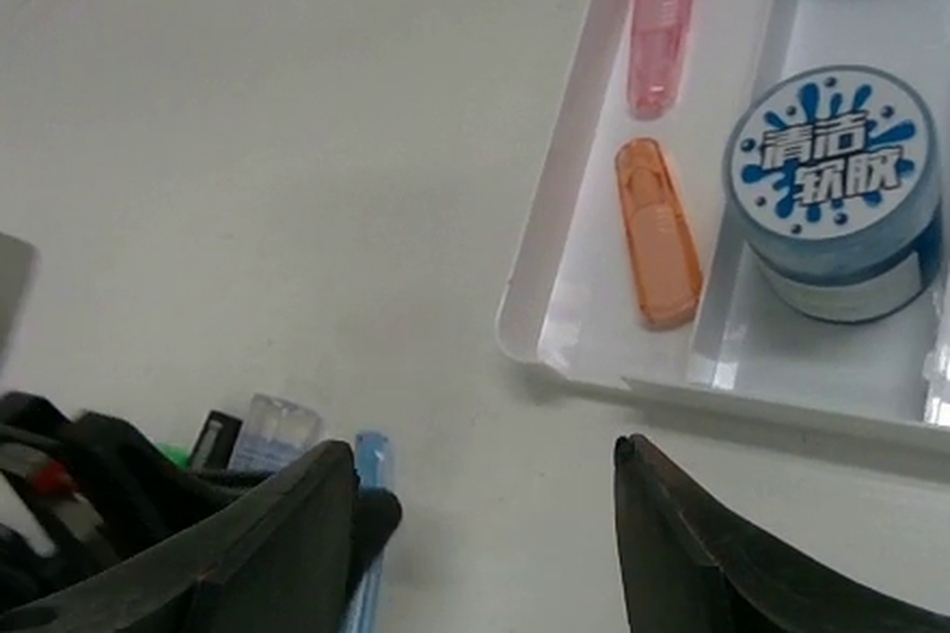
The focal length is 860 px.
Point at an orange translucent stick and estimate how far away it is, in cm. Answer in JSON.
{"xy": [666, 262], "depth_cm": 34.2}
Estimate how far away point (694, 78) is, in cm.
37.5
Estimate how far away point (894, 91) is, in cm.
25.6
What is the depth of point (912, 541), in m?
0.285
